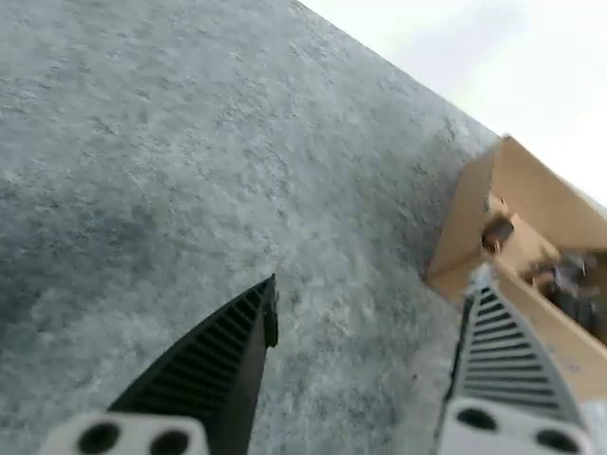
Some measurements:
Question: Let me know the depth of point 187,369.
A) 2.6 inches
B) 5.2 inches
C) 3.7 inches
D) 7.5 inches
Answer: C

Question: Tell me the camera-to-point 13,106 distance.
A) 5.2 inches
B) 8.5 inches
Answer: B

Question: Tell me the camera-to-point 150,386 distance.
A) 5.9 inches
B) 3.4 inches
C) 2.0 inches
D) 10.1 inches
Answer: B

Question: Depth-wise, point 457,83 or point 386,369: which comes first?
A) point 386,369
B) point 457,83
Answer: A

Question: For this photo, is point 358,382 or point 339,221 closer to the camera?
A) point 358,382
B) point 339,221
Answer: A

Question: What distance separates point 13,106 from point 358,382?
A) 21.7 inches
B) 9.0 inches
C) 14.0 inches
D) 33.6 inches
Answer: B

